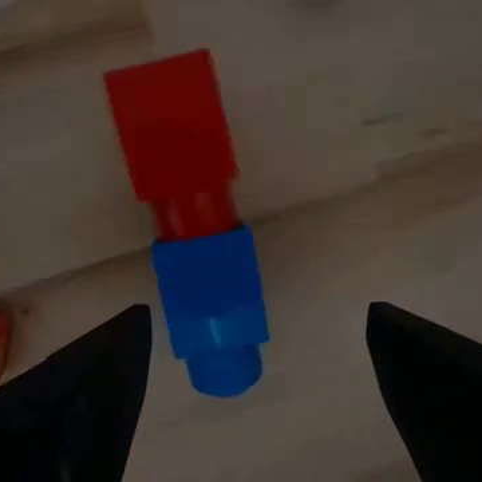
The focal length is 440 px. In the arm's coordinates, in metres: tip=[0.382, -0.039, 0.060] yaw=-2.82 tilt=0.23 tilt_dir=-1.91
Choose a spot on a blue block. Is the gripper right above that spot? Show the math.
Blue block: at (208, 268)
Spot straight below the gripper: (243, 291)
Offset right in the picture ≈ -0.011 m
Offset up in the picture ≈ 0.008 m
Picture right, in the arm's axes = (cos(yaw), sin(yaw)) = (cos(-2.82), sin(-2.82)) = (-0.949, -0.316)
Picture up, in the arm's axes = (-sin(yaw), cos(yaw)) = (0.316, -0.949)
Move = offset right · picture right + offset up · picture up = -0.011 · (-0.949, -0.316) + 0.008 · (0.316, -0.949) = (0.013, -0.004) m
Target = tip + move = (0.382, -0.039) + (0.013, -0.004) = (0.395, -0.043) m
Length of the move = √(0.013² + (-0.004)²) = 0.014 m
Lined up (within 0.02 m)? 0.014 < 0.02, so yes
